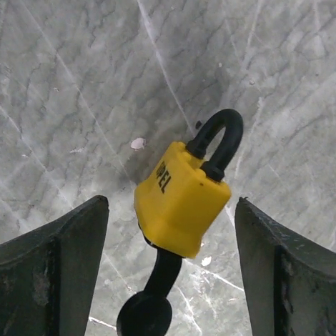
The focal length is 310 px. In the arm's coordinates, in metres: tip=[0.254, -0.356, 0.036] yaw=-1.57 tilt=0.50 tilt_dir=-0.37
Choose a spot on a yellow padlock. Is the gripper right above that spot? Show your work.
Yellow padlock: pixel (182, 199)
Going straight down, the gripper lands at: (171, 202)
Error right in the picture ≈ 0.002 m
Error up in the picture ≈ 0.015 m
Picture right, in the arm's axes = (cos(yaw), sin(yaw)) = (cos(-1.57), sin(-1.57)) = (0.001, -1.000)
Picture up, in the arm's axes = (-sin(yaw), cos(yaw)) = (1.000, 0.001)
Move = error right · picture right + error up · picture up = 0.002 · (0.001, -1.000) + 0.015 · (1.000, 0.001) = (0.015, -0.002) m
Target = tip + move = (0.254, -0.356) + (0.015, -0.002) = (0.269, -0.358) m
Length of the move = √(0.015² + (-0.002)²) = 0.015 m
Lined up (within 0.02 m)? 0.015 < 0.02, so yes
